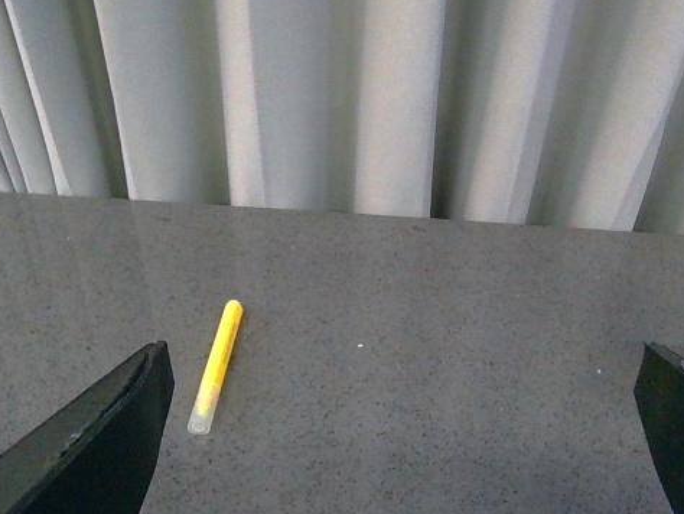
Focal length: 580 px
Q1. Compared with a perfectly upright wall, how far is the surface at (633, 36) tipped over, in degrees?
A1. About 4°

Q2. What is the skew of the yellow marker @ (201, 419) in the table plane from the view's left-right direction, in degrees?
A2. About 87°

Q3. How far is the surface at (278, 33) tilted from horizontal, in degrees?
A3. About 87°

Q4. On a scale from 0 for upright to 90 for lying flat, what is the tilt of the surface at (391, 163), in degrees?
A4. About 5°

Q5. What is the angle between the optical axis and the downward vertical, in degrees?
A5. About 58°

